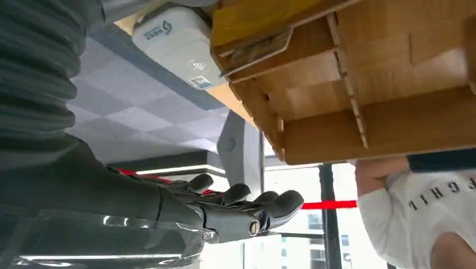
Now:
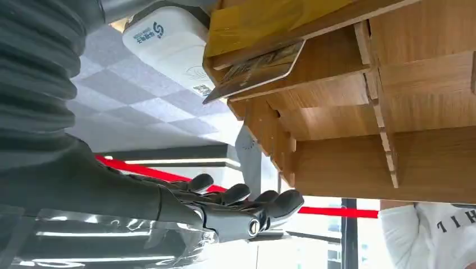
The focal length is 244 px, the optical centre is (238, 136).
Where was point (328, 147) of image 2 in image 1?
[310, 123]
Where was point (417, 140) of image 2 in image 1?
[379, 109]
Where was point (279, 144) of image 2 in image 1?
[270, 124]
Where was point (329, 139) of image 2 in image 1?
[311, 117]
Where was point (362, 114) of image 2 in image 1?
[335, 90]
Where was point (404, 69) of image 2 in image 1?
[364, 50]
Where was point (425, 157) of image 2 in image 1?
[386, 122]
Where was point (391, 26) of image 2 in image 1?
[352, 17]
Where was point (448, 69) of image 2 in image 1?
[394, 49]
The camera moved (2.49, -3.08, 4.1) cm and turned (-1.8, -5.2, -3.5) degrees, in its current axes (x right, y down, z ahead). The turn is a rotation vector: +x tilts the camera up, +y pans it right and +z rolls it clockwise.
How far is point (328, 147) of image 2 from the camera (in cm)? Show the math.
Same point in image 1: (310, 123)
Lens distortion: small
Without the rotation = (310, 123) rotated by (1.8, 5.2, 3.5) degrees = (336, 120)
Disparity in y = 120 − 147 = -27 px
Pixels from centre = 120 − 136 = -16 px
Depth = (focal length × move down − pixels from centre × move ahead) ÷ disparity = (244 × (-3.08) − (-16) × 4.1) ÷ (-27) = (-751.52 − (-65.6)) ÷ (-27) = -685.92 ÷ (-27) = 25.4 cm
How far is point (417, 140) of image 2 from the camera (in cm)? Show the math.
Same point in image 1: (379, 109)
Lens distortion: small
Without the rotation = (379, 109) rotated by (1.8, 5.2, 3.5) degrees = (413, 109)
Disparity in y = 109 − 140 = -31 px
Pixels from centre = 109 − 136 = -27 px
Depth = (focal length × move down − pixels from centre × move ahead) ÷ disparity = (244 × (-3.08) − (-27) × 4.1) ÷ (-31) = (-751.52 − (-110.7)) ÷ (-31) = -640.82 ÷ (-31) = 20.7 cm
